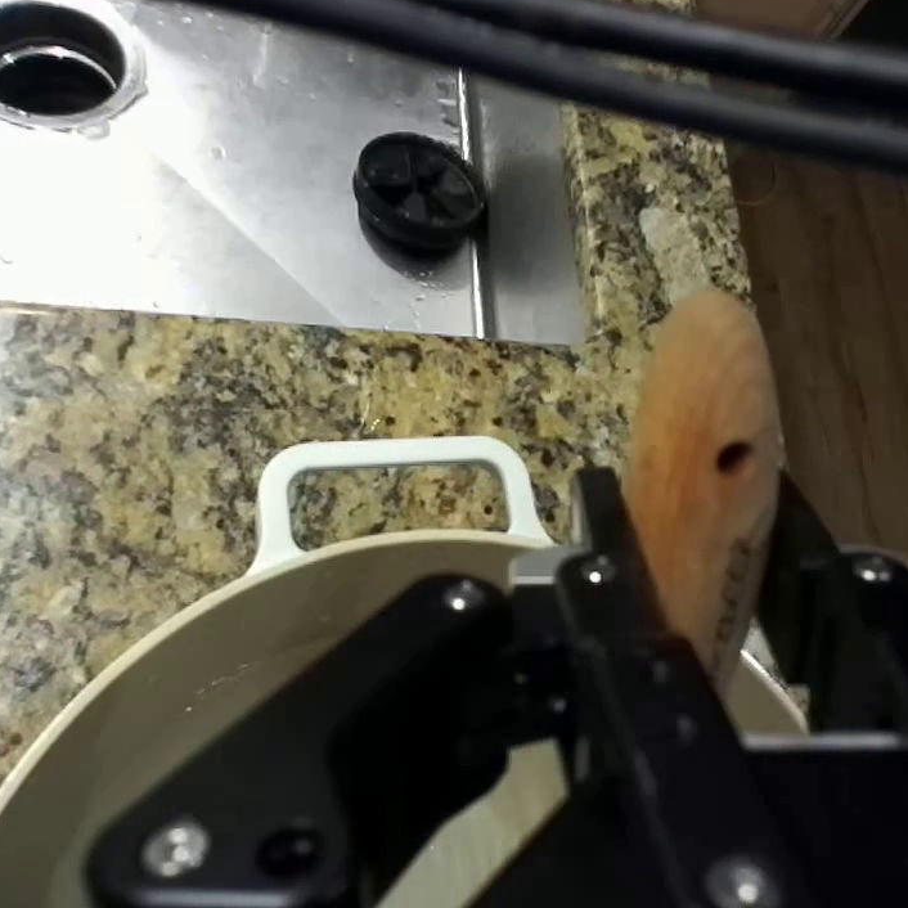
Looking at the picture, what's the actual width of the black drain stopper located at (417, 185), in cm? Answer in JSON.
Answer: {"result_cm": 8.5}
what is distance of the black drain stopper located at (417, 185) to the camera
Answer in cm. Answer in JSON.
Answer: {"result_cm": 60.4}
